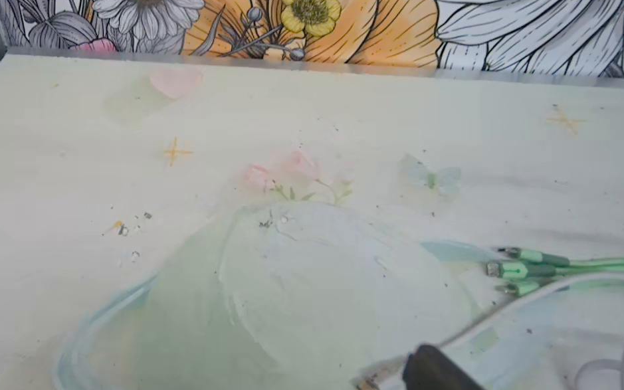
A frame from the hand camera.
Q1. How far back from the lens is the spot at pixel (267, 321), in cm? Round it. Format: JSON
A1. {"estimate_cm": 27}

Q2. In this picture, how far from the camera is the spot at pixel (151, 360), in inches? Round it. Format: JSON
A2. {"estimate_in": 10}

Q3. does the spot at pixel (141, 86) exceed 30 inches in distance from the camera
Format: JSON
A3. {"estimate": false}

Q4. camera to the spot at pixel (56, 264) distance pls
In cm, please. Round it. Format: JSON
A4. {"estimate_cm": 26}

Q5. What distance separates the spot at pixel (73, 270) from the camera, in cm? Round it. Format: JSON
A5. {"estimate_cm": 26}

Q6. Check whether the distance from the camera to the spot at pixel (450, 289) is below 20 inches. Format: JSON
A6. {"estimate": true}

